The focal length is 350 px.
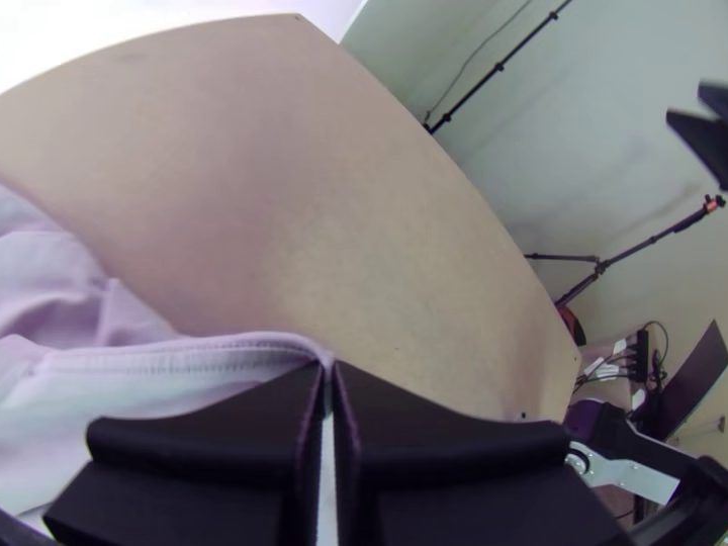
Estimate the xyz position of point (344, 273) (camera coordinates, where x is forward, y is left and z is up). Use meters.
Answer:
(0.317, 0.018, 0.000)

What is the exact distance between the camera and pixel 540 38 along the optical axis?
3.736ft

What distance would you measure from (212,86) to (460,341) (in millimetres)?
388

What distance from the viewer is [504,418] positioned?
0.37 m

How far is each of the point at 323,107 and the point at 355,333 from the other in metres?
0.27

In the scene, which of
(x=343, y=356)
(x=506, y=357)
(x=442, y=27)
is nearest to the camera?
(x=343, y=356)

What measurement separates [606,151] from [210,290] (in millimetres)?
1701

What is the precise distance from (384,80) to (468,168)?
2.468ft

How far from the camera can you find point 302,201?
1.053 ft

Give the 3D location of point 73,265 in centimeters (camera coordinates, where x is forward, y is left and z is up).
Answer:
(16.4, 18.2, 0.6)

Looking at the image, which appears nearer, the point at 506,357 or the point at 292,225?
the point at 292,225

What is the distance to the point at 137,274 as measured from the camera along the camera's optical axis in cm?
21.9

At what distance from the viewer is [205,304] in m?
0.24

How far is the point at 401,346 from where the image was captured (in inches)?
12.69

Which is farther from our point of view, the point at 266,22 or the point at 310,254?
the point at 266,22

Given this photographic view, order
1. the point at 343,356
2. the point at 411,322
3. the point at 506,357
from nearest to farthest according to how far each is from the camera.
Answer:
the point at 343,356
the point at 411,322
the point at 506,357

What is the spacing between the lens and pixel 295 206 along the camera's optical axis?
1.033ft

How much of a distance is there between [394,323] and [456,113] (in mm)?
1604

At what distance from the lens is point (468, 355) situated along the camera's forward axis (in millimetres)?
366

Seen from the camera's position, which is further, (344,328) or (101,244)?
(344,328)

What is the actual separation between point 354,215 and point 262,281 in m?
0.12

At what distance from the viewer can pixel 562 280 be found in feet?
5.98

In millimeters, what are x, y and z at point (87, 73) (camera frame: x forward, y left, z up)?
(237, 287, 219)
